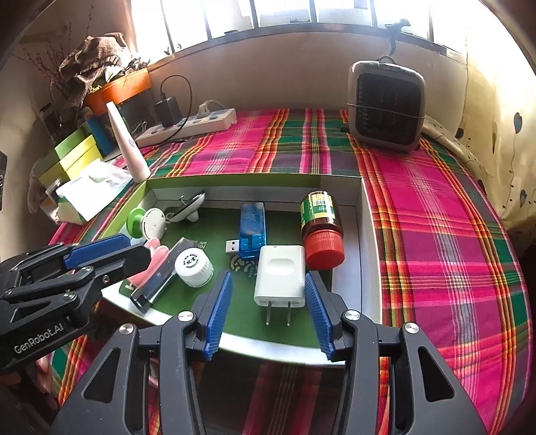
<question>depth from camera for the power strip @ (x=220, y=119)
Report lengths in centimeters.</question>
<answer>36.3 cm</answer>
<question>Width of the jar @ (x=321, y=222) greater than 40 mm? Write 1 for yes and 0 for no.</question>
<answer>0</answer>
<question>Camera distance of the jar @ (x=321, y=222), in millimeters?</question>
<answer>141 mm</answer>
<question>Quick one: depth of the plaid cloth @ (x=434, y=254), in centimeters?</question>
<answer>13.9 cm</answer>
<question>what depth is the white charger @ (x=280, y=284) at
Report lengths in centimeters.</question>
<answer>12.6 cm</answer>
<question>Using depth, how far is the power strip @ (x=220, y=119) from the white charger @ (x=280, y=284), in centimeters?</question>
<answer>35.5 cm</answer>
